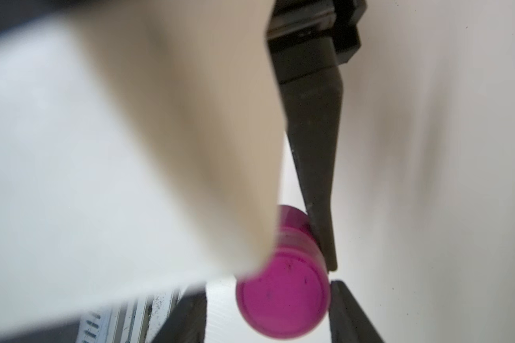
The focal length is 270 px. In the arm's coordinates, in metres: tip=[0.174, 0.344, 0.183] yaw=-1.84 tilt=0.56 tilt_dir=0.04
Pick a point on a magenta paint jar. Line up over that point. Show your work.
Magenta paint jar: at (281, 297)
Going straight down, the gripper lands at: (263, 300)
Error right in the image ≈ 0.007 m
Error up in the image ≈ 0.001 m
Image right, in the arm's axes = (cos(yaw), sin(yaw)) = (cos(-1.84), sin(-1.84)) = (-0.266, -0.964)
Image up, in the arm's axes = (-sin(yaw), cos(yaw)) = (0.964, -0.266)
Move = error right × image right + error up × image up = 0.007 × (-0.266, -0.964) + 0.001 × (0.964, -0.266) = (-0.001, -0.007) m
New position = tip + move = (0.174, 0.344) + (-0.001, -0.007) = (0.173, 0.337) m
Length of the move = √((-0.001)² + (-0.007)²) = 0.007 m
Lined up before the move (within 0.02 m)? 0.007 < 0.02, so yes
